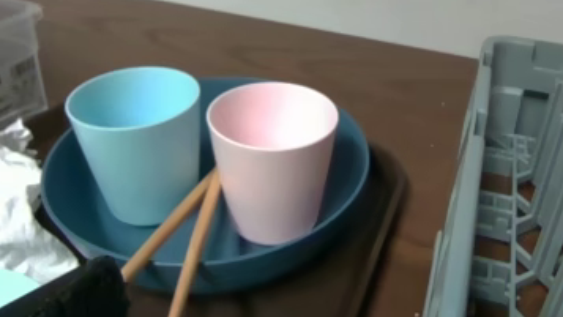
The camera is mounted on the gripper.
camera to the surface at x=300, y=281 distance pls
A: 4.2 inches B: 2.4 inches C: 12.3 inches D: 7.2 inches
Answer:
C: 12.3 inches
whats closer to the camera the surface at x=533, y=253 or the surface at x=144, y=78
A: the surface at x=144, y=78 B: the surface at x=533, y=253
Answer:
B: the surface at x=533, y=253
How far do you reckon the surface at x=393, y=183 is from the surface at x=533, y=253?
A: 6.4 inches B: 4.5 inches
Answer:
B: 4.5 inches
